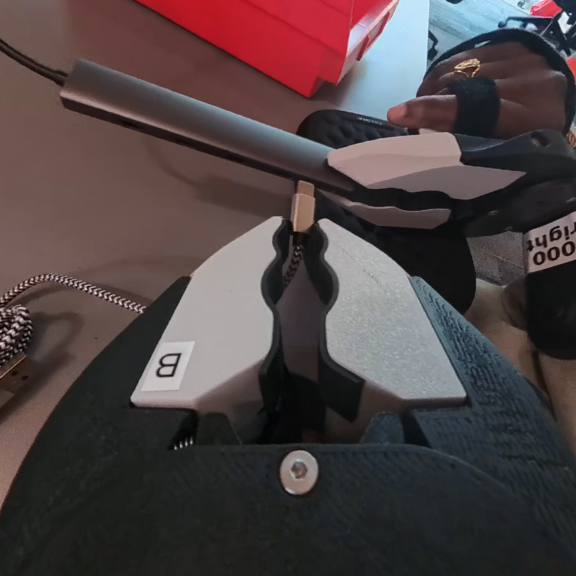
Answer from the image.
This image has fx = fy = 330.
distance from pixel column 395, row 97 to the bench near column 18, row 177? Use cm. No need to be exact. Return JSON.

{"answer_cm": 33}

In this photo, does the bench near column 18, row 177 lie less than 38cm from the point the shot was taken from? Return JSON.

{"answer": true}

Please report how much more distance separates the camera from pixel column 41, row 142 than from the plug near column 302, row 206. Use cm. No need to be exact. Return JSON.

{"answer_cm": 6}

